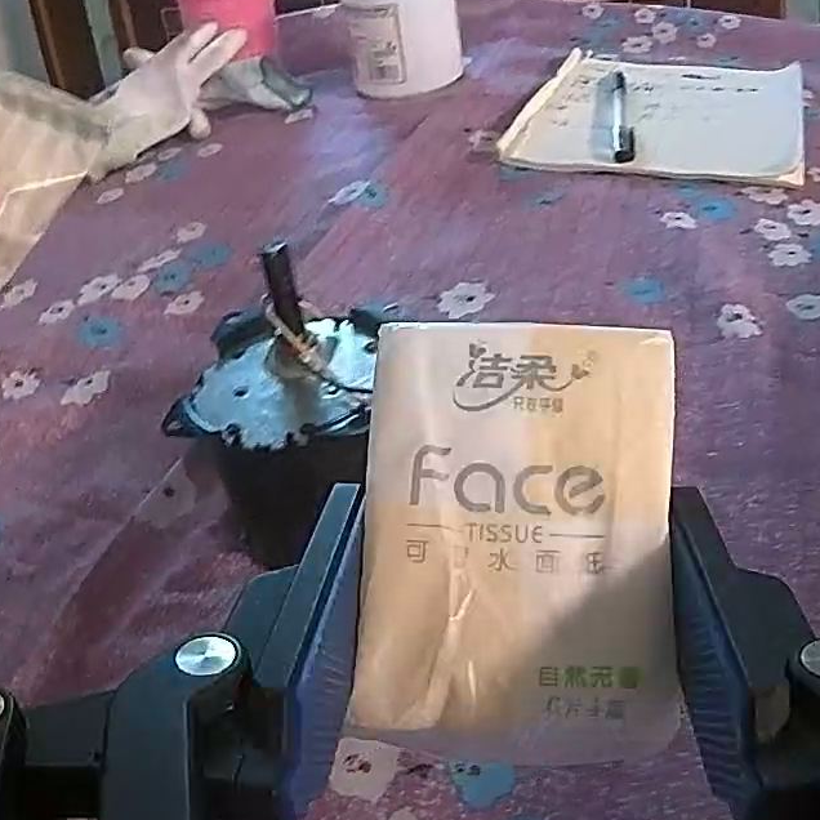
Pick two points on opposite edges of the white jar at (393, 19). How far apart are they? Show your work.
Physical size ≈ 8.3 cm
Endpoints: (344, 26), (457, 12)
Size in pixels = √((457 - 344)² + (26 - 12)²) = 114 px
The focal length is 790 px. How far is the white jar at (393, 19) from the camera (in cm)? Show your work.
Depth = focal length · physical size / size in pixels = 790 · 8.3 / 114 = 57.5 cm
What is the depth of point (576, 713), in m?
0.093
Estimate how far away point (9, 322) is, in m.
0.351
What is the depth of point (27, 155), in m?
0.147
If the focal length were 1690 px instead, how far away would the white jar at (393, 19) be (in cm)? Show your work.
Depth = focal length · physical size / size in pixels = 1690 · 8.3 / 114 = 123.0 cm
